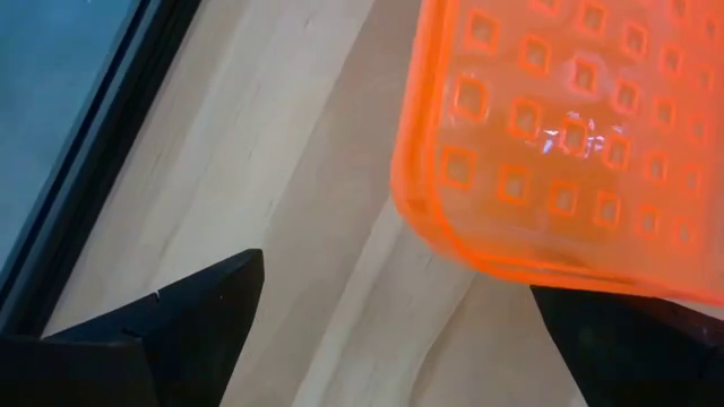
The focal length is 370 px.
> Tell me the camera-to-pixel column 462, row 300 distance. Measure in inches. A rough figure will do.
6 inches
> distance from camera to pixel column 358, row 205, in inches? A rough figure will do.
7 inches
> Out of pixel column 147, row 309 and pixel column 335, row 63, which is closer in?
pixel column 147, row 309
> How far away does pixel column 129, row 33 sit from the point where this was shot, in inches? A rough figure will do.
8 inches
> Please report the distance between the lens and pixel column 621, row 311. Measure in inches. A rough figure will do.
3 inches
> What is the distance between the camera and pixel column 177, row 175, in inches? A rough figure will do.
8 inches
